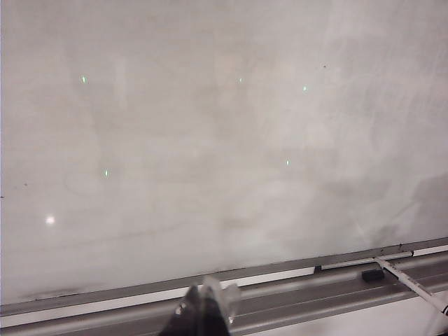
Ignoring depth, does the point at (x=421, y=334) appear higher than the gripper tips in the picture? No.
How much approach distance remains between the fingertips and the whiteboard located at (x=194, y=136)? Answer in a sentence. The along-axis distance from the fingertips to the whiteboard works out to 6.5 inches.
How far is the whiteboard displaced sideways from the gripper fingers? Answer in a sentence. The left/right gap between the gripper fingers and the whiteboard measures 1.0 inches left.
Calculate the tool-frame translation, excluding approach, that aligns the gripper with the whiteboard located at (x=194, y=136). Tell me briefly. Go 1.0 inches left and 2.0 inches up.
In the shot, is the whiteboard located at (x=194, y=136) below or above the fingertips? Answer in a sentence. In the shot, the whiteboard located at (x=194, y=136) is above the fingertips.
